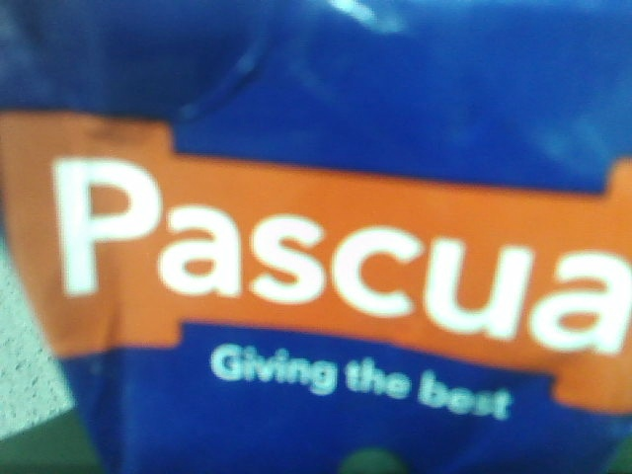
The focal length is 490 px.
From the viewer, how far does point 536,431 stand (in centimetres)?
3.8

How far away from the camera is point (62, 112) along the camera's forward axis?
0.122ft

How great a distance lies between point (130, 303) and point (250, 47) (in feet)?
0.072

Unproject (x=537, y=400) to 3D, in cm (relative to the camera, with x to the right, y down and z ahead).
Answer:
(1.7, 1.4, 3.7)

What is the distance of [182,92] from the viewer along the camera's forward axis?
36 millimetres

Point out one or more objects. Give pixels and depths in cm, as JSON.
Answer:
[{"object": "milk", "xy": [326, 267], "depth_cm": 3.8}]

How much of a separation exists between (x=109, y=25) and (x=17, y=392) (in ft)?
0.750

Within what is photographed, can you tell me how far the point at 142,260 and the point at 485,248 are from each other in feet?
0.087

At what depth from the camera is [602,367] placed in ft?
0.121

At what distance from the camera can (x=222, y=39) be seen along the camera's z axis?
3.4 cm

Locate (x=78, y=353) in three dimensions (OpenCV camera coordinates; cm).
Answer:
(-1.9, 1.1, 4.0)

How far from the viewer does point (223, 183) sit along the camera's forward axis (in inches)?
1.47

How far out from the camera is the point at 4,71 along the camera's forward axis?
0.121 ft

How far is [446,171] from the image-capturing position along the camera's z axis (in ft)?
0.116
